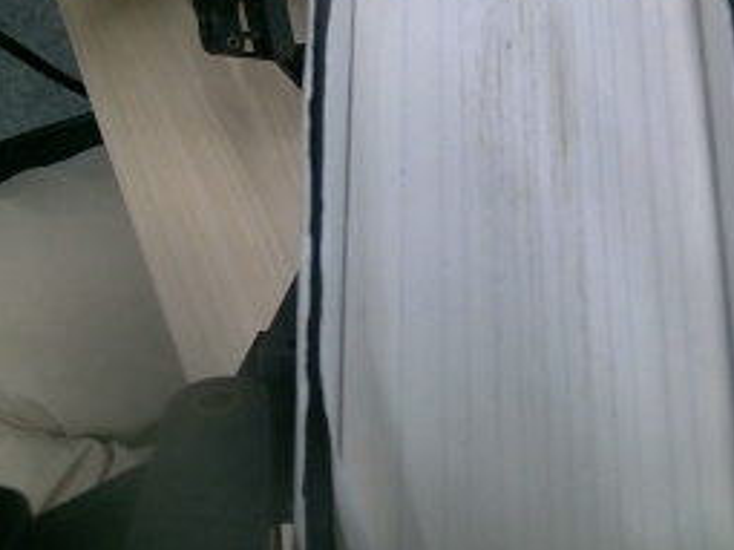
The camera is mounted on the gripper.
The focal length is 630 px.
How far does the camera sit from the surface at x=122, y=450?
(1) 31.1 inches
(2) 9.1 inches
(3) 16.8 inches
(3) 16.8 inches
What's the spatial distance between the surface at x=683, y=404 and the surface at x=122, y=450?
(1) 33.4 inches
(2) 16.7 inches
(3) 66.8 inches
(2) 16.7 inches
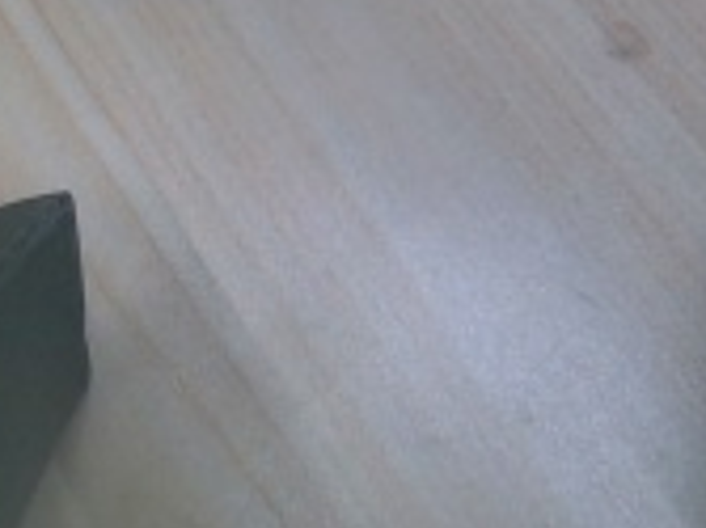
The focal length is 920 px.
How far does the camera sit from the surface at x=593, y=394?
(1) 4.0 inches
(2) 6.0 inches
(1) 4.0 inches
What's the spatial distance between the surface at x=61, y=259 and the surface at x=458, y=154?
(1) 1.0 inches
(2) 4.2 inches
(3) 2.0 inches
(3) 2.0 inches
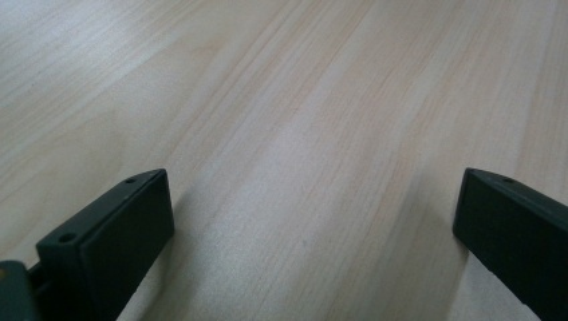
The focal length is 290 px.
How far does the camera sit from the surface at x=359, y=253?
(1) 3.7 inches
(2) 6.8 inches
(1) 3.7 inches
What's the spatial distance between the surface at x=474, y=213 and the surface at x=359, y=253?
(1) 3.0 inches
(2) 1.4 inches
(2) 1.4 inches
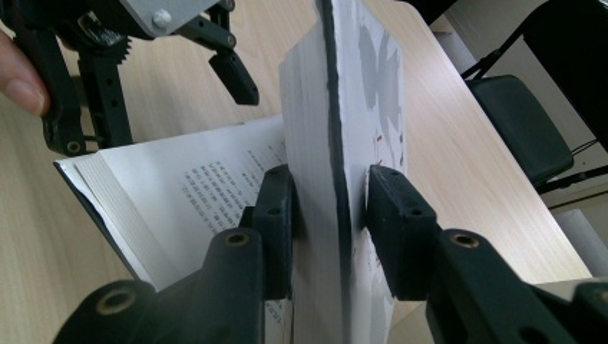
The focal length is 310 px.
How far does the camera sit from the surface at x=561, y=32?
(1) 28.3 inches
(2) 14.3 inches
(3) 56.0 inches
(1) 28.3 inches
What's the spatial distance between the surface at x=244, y=274 and the surface at x=298, y=245?
(1) 0.6 inches
(2) 1.6 inches
(3) 1.0 inches
(2) 1.6 inches
